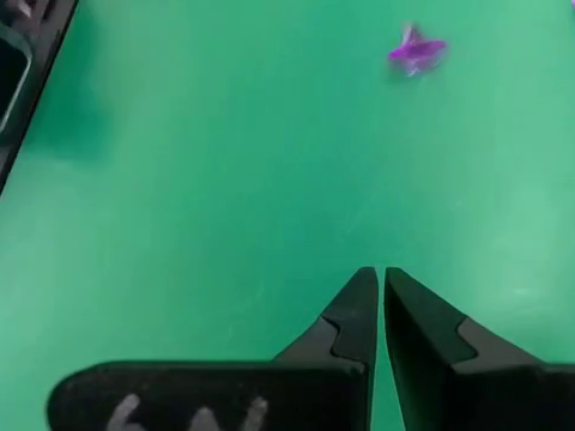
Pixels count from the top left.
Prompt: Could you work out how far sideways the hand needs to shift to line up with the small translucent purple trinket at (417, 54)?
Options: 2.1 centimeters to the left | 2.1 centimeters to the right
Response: 2.1 centimeters to the right

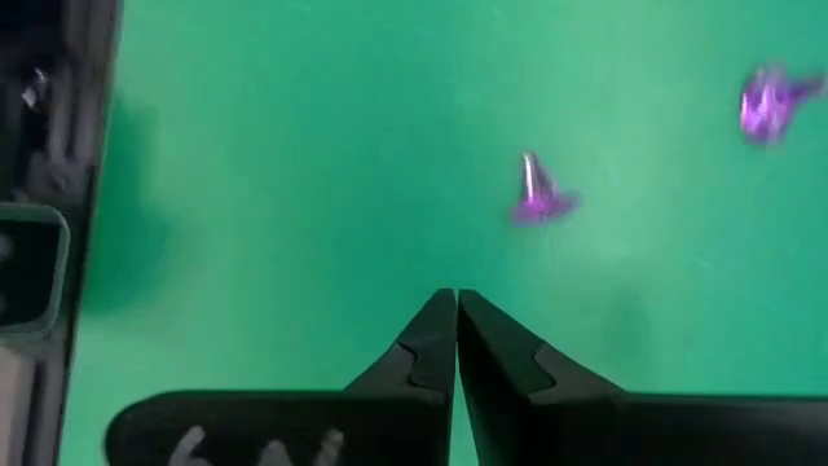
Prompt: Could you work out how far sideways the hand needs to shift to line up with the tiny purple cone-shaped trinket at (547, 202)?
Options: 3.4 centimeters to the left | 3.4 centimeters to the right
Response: 3.4 centimeters to the right

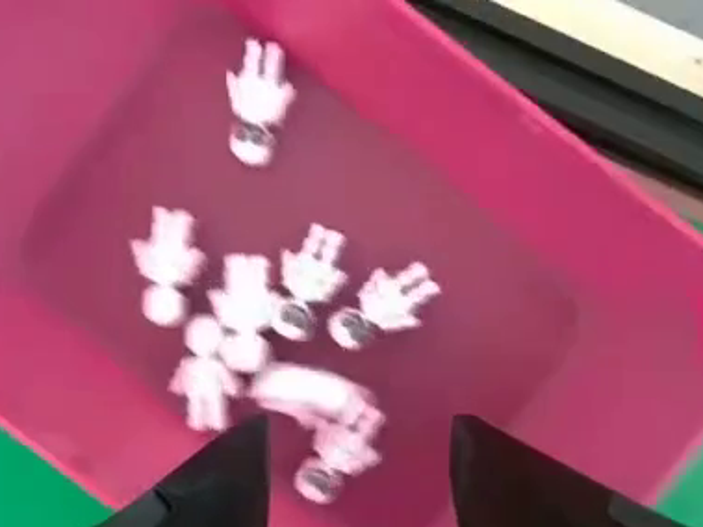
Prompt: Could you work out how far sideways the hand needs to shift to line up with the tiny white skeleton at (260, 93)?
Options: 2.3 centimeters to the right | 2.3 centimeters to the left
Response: 2.3 centimeters to the left

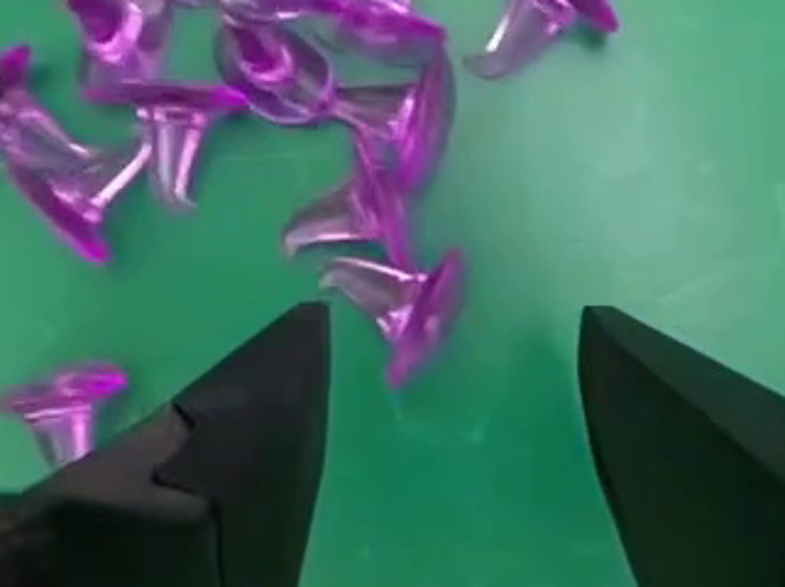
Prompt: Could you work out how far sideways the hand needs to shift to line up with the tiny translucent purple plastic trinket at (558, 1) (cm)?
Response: 1.9 centimeters to the right

